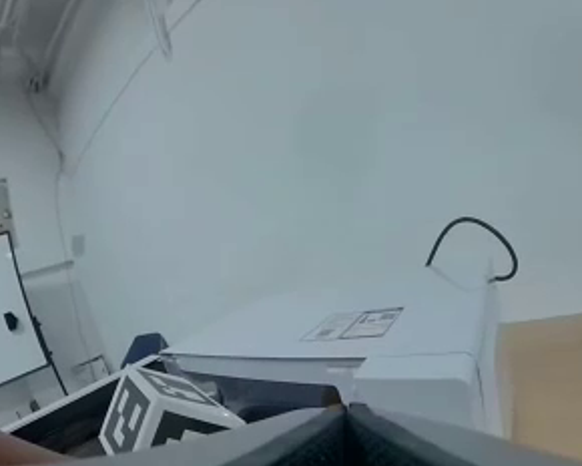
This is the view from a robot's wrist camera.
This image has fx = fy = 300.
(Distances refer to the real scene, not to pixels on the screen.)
Straight-line distance, point 165,316 to point 165,87: 41.8 inches.
Straight-line distance, point 312,29 to point 207,127: 19.5 inches.
Straight-line distance, point 552,276 to point 362,342: 23.1 inches.
